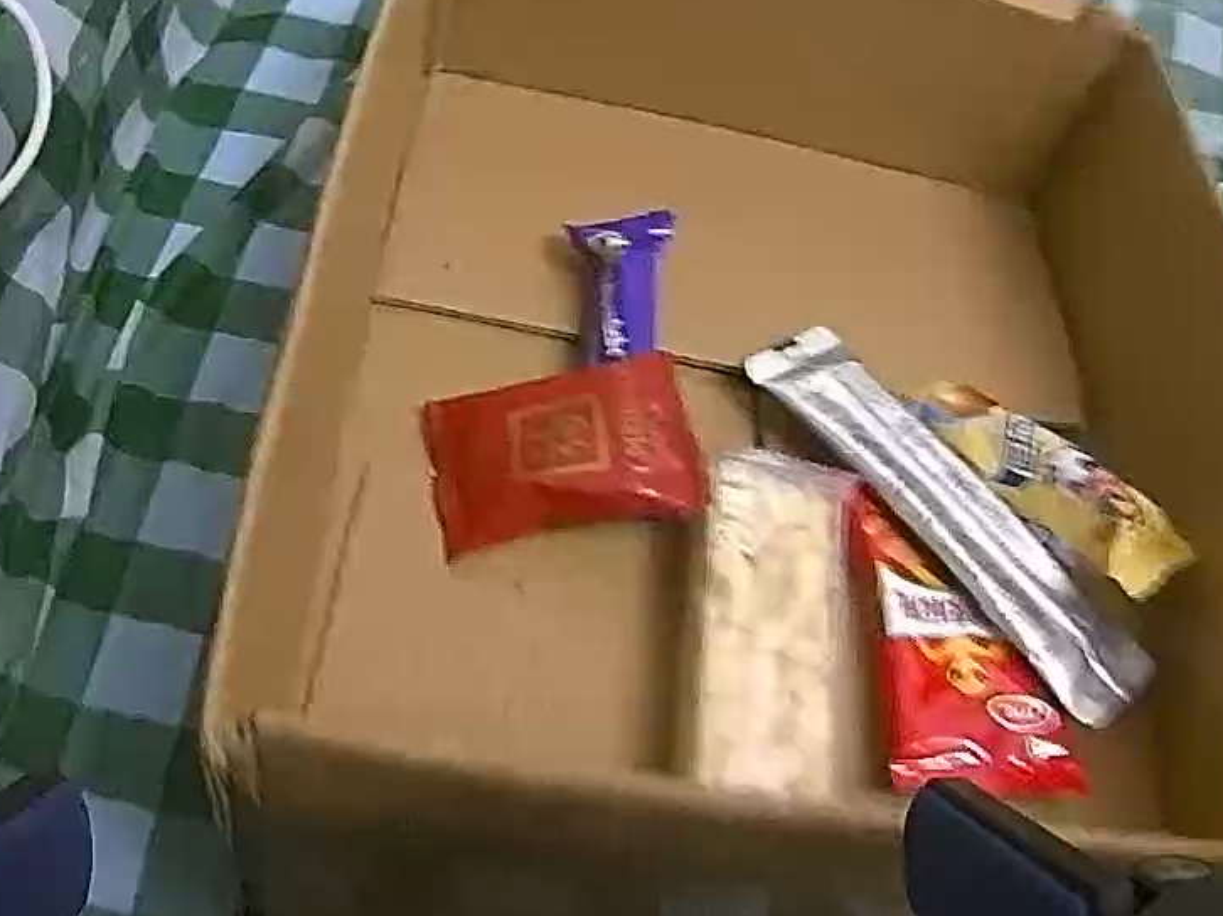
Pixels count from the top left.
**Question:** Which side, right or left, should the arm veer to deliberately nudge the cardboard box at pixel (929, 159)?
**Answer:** right

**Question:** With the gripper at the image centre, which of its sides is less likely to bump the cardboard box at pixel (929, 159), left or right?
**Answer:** left

